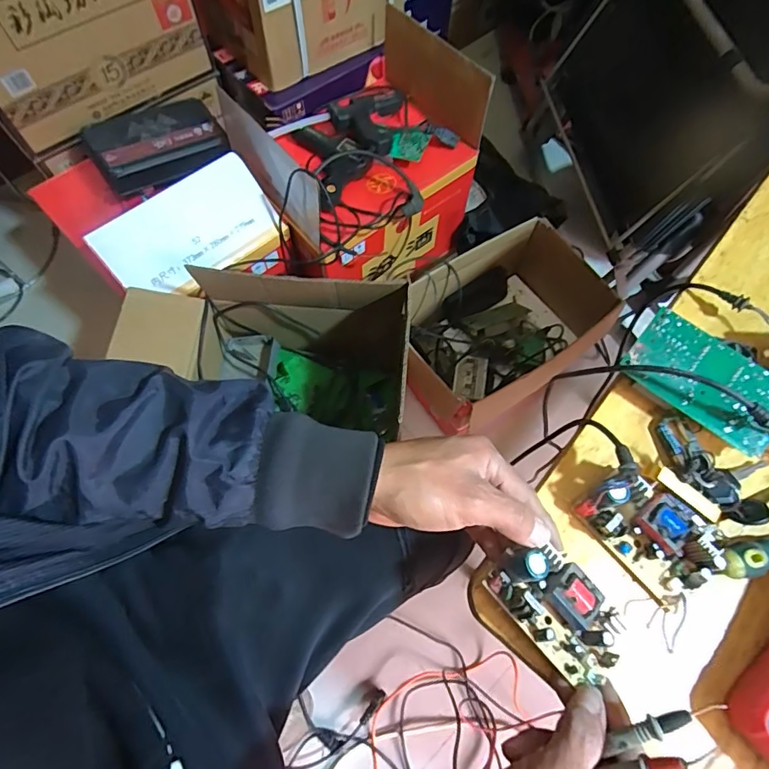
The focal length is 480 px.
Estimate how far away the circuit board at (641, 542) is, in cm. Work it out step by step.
Opposite edges: (605, 479), (704, 584)
Actual span ≈ 10.8 cm
Apparent span = sqrt((704 - 605)^2 + (584 - 479)^2) = 144 px
Distance from the camera = focal length * actual span / apparent span = 480 * 10.8 / 144 = 36.0 cm
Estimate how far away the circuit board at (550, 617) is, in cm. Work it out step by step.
Opposite edges: (500, 559), (604, 681)
Actual span ≈ 10.8 cm
Apparent span = sqrt((604 - 500)^2 + (681 - 559)^2) = 160 px
Distance from the camera = focal length * actual span / apparent span = 480 * 10.8 / 160 = 32.4 cm
